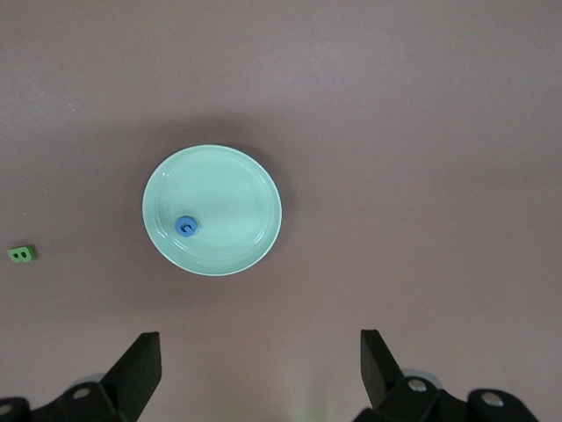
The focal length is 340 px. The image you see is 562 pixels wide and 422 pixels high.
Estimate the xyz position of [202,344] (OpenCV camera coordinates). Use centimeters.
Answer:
(-14.0, 22.8, 58.7)

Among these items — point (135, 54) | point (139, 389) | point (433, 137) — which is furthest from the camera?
point (433, 137)

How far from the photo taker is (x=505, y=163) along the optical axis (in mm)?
510

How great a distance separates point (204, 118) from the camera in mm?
469

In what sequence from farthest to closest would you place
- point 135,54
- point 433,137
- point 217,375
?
point 217,375, point 433,137, point 135,54

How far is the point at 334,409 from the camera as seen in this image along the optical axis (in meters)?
0.649

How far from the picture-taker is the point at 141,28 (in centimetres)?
43.0

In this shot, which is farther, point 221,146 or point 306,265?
point 306,265

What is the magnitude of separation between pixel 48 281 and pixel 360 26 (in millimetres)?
599

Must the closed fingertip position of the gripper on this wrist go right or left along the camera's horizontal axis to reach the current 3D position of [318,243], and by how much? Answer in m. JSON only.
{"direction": "right", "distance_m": 0.067}

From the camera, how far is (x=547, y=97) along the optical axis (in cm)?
48.1

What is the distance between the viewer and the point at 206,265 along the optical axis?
20.55 inches

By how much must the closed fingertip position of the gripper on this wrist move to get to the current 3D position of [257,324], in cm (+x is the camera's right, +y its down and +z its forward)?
(-3.2, 13.2, 41.6)

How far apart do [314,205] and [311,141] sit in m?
0.096

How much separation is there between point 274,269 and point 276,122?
0.229 m

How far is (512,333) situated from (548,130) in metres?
0.361

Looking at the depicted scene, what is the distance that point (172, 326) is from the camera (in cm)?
57.3

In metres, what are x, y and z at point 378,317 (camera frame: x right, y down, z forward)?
(0.165, 0.182, 0.587)

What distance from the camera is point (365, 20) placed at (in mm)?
439

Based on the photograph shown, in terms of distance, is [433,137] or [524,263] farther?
[524,263]

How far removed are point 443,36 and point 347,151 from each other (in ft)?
0.642

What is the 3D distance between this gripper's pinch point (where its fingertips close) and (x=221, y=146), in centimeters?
33.6

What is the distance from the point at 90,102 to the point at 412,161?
460mm

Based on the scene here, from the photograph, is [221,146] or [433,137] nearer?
[221,146]

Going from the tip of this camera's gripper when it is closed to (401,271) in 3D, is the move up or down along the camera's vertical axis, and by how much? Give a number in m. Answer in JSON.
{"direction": "down", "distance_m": 0.037}

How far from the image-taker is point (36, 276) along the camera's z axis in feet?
1.746

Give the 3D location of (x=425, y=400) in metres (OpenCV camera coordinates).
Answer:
(0.041, 0.054, 0.096)
